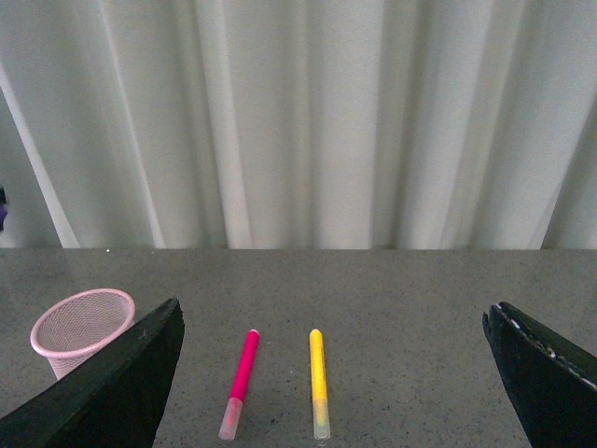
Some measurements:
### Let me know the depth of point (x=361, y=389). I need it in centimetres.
Approx. 39.9 centimetres.

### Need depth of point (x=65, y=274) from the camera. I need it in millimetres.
Approx. 593 millimetres.

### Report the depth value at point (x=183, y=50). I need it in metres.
Approx. 0.524 metres.

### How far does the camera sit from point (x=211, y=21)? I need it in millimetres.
Approx. 476 millimetres.

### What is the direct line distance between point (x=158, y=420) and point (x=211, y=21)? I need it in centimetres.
Approx. 50.6 centimetres.

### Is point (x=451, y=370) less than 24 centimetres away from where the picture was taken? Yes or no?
No.

